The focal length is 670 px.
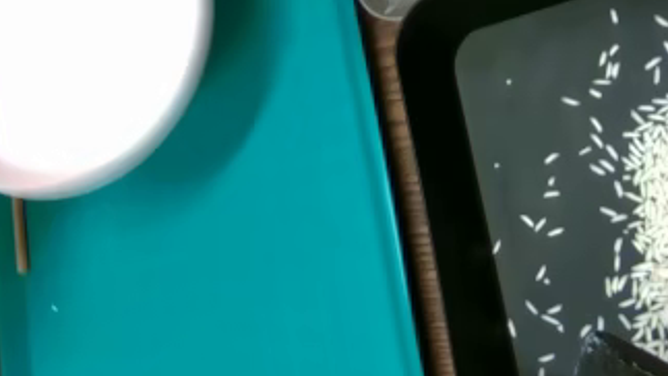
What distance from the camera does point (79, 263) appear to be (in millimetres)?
423

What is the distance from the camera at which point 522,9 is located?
283 millimetres

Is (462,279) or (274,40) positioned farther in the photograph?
(274,40)

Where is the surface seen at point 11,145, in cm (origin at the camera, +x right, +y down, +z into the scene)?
(-17.2, -2.2, 34.0)

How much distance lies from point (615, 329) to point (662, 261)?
3.1 cm

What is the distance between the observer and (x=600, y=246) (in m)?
0.274

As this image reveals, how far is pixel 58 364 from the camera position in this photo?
430 millimetres

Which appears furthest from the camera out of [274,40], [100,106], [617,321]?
[274,40]

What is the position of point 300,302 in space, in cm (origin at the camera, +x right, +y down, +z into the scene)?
(-1.7, 5.6, 34.0)

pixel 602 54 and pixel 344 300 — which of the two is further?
pixel 344 300

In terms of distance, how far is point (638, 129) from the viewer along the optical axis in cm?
26.7

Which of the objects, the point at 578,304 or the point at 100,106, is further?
the point at 100,106

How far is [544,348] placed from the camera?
284 millimetres

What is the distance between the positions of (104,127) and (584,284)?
22.4 centimetres

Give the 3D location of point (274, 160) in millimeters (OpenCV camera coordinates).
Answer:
(-32, -15, 349)

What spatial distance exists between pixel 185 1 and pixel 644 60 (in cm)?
19.2

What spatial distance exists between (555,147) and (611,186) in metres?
0.025

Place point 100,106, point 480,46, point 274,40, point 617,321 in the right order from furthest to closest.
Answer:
point 274,40
point 100,106
point 480,46
point 617,321

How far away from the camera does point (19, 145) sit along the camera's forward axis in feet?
1.113

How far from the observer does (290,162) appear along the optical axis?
344 millimetres

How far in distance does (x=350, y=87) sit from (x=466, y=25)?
0.212 feet

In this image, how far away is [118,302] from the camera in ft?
1.326

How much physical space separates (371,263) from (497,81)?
0.100m
